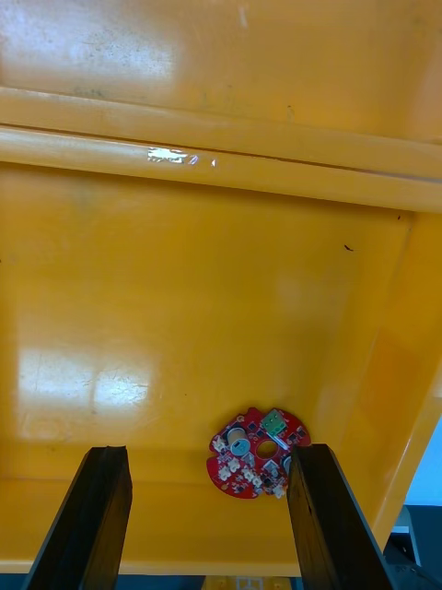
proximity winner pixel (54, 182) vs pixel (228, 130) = pixel (228, 130)
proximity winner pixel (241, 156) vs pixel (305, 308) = pixel (241, 156)
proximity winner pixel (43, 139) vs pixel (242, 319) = pixel (43, 139)
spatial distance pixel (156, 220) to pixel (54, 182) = 2.6 inches
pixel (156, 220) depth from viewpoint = 9.4 inches
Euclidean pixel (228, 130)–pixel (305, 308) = 5.9 inches
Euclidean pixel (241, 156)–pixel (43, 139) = 3.5 inches
